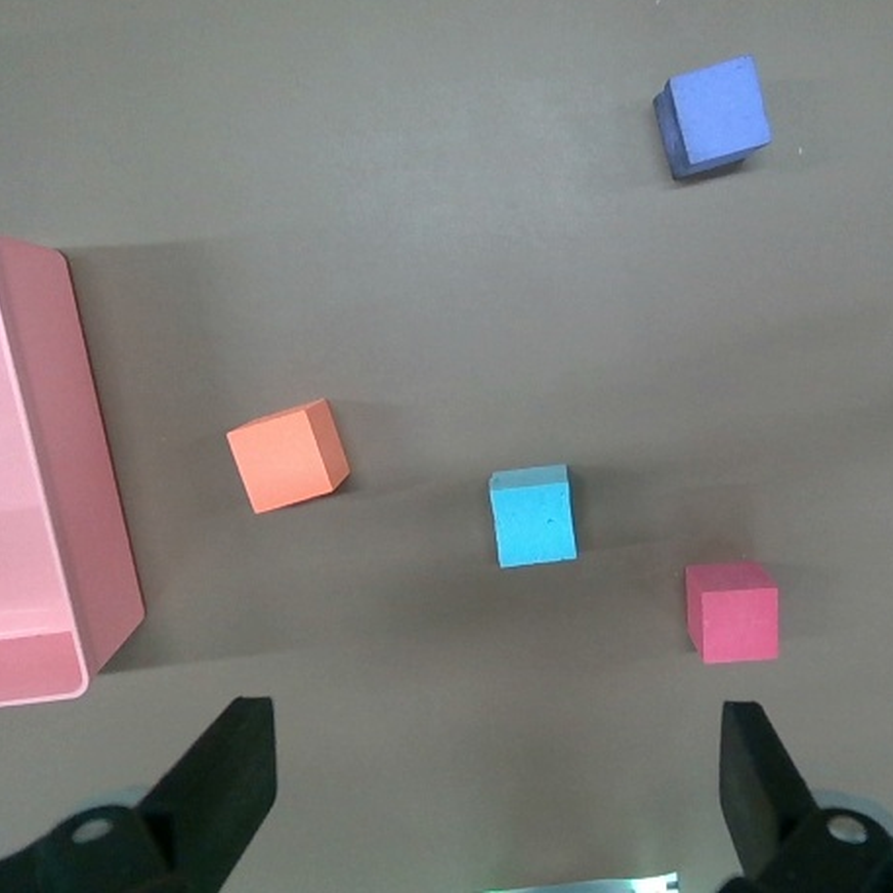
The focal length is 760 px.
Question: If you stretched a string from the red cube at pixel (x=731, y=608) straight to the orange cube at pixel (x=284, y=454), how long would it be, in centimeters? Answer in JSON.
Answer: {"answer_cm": 35.0}

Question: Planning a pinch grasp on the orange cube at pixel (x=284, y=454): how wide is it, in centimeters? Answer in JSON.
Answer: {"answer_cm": 7.5}

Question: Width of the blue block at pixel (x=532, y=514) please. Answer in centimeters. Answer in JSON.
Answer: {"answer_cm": 5.7}

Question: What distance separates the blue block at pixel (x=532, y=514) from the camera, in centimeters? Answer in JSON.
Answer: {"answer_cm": 55.1}

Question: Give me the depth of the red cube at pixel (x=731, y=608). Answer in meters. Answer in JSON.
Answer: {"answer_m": 0.575}

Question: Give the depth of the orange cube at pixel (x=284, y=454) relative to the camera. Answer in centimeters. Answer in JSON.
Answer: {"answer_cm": 53.8}

